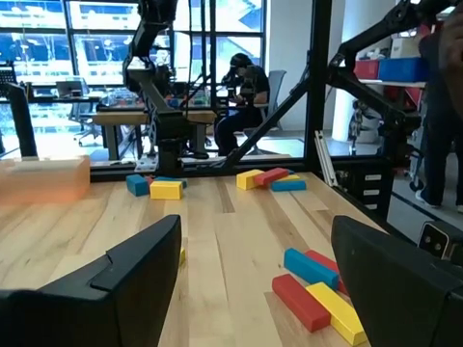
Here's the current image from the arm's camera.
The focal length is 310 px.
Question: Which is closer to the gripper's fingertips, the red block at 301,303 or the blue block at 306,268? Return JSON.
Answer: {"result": "red block"}

